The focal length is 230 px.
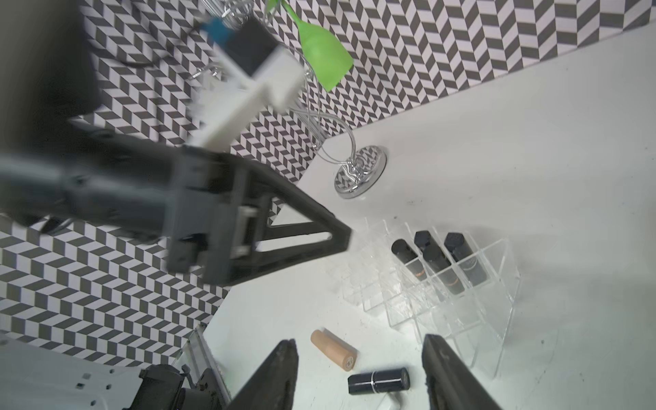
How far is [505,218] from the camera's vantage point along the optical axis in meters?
0.286

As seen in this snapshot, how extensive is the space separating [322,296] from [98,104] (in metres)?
0.349

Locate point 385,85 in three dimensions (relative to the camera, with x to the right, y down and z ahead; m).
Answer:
(0.104, -0.319, 0.604)

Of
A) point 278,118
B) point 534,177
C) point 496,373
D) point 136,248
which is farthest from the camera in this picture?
point 278,118

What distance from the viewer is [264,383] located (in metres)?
0.068

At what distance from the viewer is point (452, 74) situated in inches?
19.73

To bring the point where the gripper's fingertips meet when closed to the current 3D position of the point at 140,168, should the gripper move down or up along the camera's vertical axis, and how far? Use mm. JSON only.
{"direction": "up", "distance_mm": 76}

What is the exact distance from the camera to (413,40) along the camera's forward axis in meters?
0.490

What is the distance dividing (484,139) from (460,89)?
0.205m

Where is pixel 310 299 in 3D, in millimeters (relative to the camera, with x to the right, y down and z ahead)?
(-65, 145, 417)

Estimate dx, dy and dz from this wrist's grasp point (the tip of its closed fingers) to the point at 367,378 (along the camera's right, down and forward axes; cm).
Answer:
(1.9, 12.2, 16.6)

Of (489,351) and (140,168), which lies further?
(489,351)

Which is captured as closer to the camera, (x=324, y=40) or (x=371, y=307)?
(x=371, y=307)

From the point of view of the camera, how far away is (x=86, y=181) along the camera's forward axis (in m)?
0.123

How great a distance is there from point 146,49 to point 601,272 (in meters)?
0.908

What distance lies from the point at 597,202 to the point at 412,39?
17.23 inches

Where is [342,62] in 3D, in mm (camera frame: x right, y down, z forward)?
(-6, -291, 466)

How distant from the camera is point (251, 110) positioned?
15.1cm

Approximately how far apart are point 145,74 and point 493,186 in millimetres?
792

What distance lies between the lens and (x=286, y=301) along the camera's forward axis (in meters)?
0.458

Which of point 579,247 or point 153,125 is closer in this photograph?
point 579,247

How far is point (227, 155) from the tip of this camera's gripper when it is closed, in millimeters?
117

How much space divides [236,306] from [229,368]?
0.138 meters

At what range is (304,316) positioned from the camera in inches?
15.85

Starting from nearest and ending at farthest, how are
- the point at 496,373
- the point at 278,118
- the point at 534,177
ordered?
the point at 496,373 < the point at 534,177 < the point at 278,118

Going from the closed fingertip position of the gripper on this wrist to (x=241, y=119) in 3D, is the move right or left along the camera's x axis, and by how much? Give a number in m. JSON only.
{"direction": "left", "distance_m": 0.073}

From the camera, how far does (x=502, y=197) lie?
0.304 m
